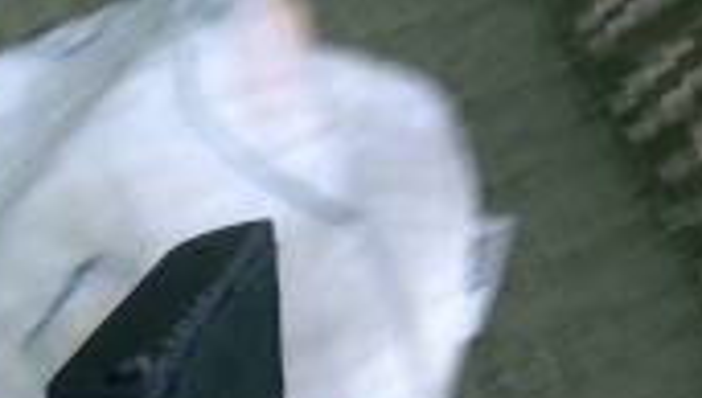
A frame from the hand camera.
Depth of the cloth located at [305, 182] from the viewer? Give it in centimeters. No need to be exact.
I'd say 17 cm.

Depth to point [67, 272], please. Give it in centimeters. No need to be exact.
Somewhere near 17 cm.

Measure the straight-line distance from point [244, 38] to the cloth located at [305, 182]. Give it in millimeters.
~29 mm

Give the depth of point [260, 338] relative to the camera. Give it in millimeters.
Point [260, 338] sits about 97 mm away.

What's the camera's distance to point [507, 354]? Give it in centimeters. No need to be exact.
Looks like 21 cm.

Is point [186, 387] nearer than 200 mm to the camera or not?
Yes.

